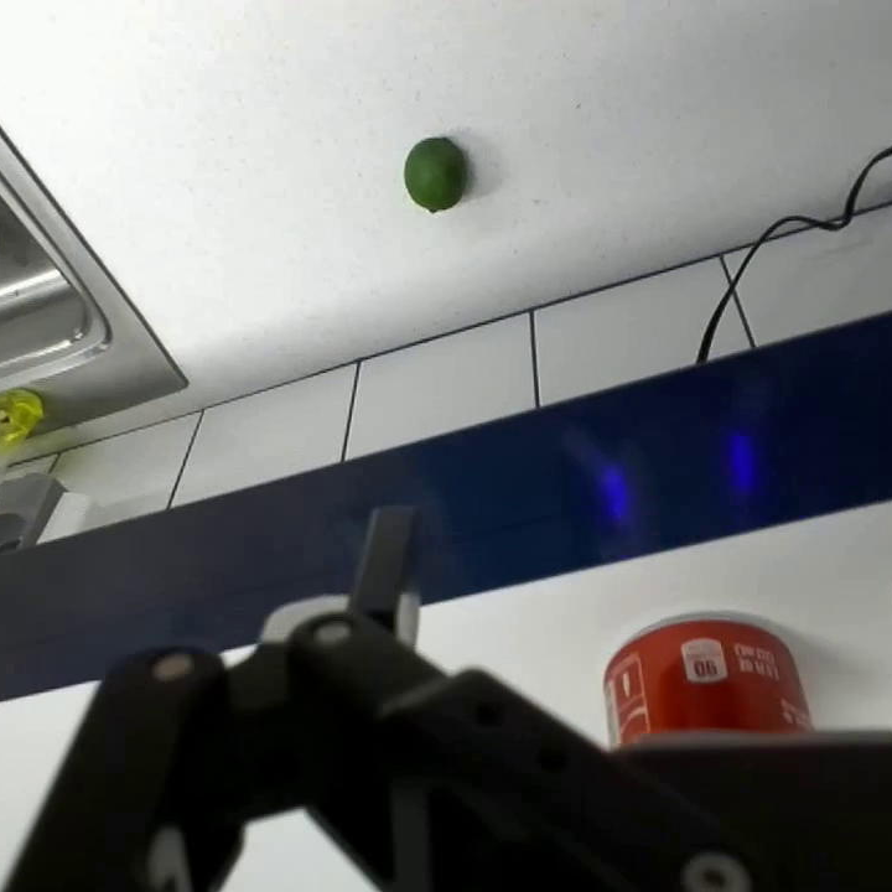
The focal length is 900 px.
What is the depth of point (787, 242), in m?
0.905
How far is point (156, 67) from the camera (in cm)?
79.3
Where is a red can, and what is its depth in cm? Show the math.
Position in the image: (699, 677)
Opposite edges: (605, 684), (795, 668)
Size in the image = √((795 - 605)² + (684 - 668)²) = 191 px
Actual size ≈ 5.4 cm
Distance = focal length · actual size / size in the image = 900 · 5.4 / 191 = 25.4 cm
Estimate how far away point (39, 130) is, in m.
0.830
